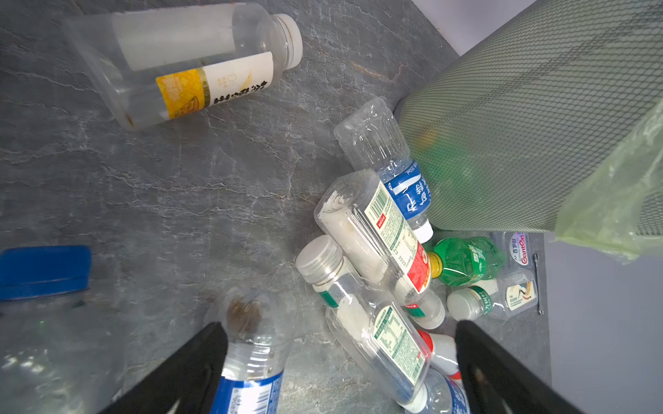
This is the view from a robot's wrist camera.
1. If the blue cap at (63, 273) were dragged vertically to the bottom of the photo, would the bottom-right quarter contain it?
no
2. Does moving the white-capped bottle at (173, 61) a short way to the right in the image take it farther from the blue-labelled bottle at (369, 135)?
no
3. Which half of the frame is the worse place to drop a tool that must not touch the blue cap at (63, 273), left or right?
left
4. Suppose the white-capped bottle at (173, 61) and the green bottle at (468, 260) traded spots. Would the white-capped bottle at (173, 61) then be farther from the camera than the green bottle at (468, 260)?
yes
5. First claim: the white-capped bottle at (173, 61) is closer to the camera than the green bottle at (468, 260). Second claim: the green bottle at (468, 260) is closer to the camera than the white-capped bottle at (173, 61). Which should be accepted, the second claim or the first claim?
the first claim
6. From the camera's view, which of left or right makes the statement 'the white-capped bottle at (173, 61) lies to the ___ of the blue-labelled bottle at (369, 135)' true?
left
